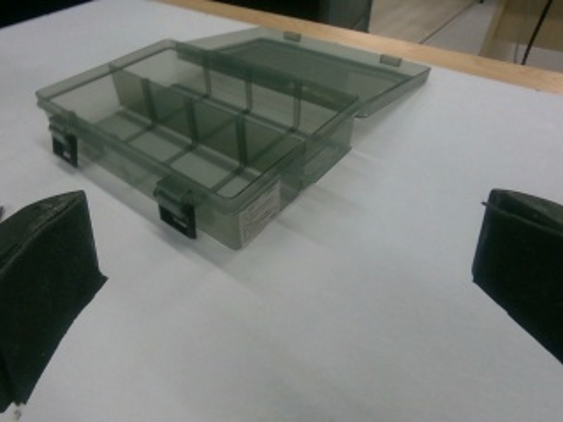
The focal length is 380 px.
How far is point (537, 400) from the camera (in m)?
0.15
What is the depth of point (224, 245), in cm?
22.0
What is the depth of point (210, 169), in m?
0.27
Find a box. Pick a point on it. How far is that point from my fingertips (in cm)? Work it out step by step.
Where the fingertips would meet: pixel (286, 233), depth ≈ 11.2 cm
Box: pixel (201, 132), depth ≈ 28.1 cm
Ahead = object depth - fingertip depth = 28.1 - 11.2 = 16.9 cm
Right of the fingertips ≈ -4.9 cm
Down from the fingertips ≈ -6.4 cm
Straight-line distance = √(ahead² + right² + down²) = √(16.9² + (-4.9)² + (-6.4)²) = 18.7 cm
